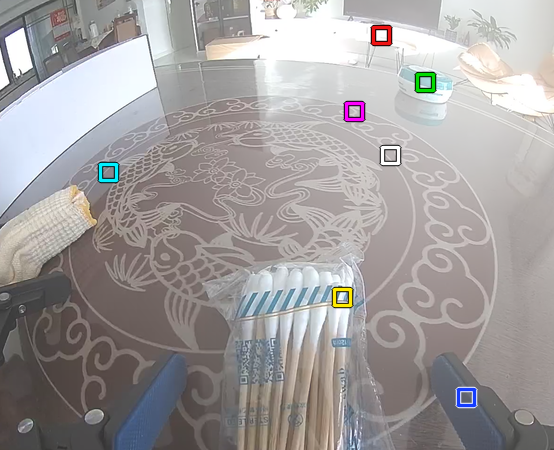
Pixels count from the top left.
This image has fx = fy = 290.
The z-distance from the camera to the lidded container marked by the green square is 29.0 cm.
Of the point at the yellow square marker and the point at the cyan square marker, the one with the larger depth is the point at the cyan square marker.
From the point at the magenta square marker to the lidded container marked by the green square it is 11.5 cm.
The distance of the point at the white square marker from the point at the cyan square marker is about 24.7 cm.
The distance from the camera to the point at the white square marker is 21.2 cm.
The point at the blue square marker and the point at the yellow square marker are 5.7 cm apart.
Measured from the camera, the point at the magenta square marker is 27.6 cm away.
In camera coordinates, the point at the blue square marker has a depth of 6.5 cm.
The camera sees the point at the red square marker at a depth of 204.2 cm.
